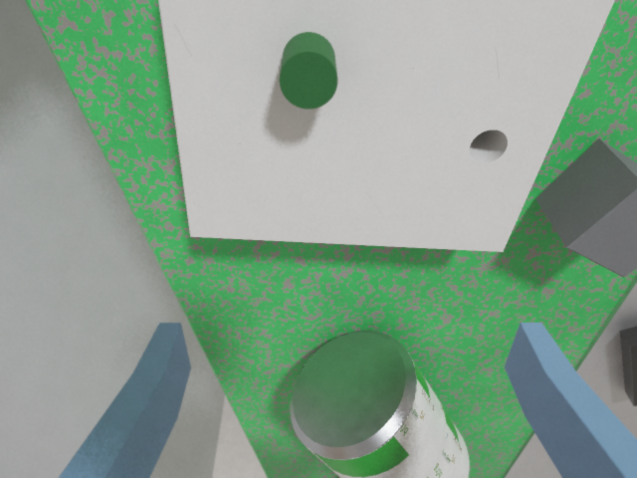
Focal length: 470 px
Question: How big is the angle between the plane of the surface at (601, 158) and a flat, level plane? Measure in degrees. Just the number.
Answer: 90

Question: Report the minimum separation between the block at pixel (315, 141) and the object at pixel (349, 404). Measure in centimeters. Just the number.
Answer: 8

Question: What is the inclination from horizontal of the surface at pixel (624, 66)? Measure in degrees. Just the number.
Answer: 0

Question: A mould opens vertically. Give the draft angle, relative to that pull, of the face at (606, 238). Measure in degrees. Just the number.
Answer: 90

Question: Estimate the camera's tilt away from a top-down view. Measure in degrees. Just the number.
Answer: 40

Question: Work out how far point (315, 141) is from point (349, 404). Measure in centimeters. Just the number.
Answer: 14

